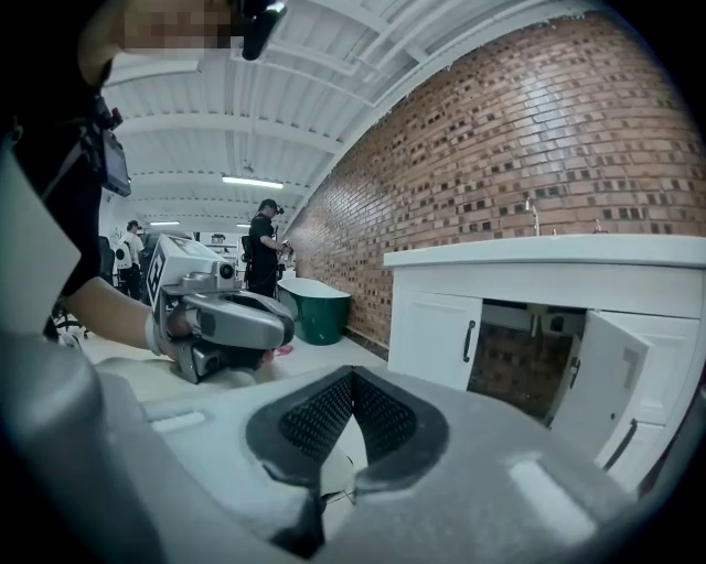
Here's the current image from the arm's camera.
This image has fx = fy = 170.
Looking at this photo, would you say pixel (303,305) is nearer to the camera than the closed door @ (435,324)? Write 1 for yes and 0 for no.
0
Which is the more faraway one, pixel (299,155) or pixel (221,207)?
pixel (221,207)
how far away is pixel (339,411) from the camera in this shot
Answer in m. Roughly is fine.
0.1 m
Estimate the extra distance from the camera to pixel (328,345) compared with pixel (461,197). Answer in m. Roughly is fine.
0.8 m
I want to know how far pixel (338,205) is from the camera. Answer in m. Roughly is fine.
2.1 m
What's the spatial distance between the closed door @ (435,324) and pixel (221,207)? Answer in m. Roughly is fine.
5.8 m
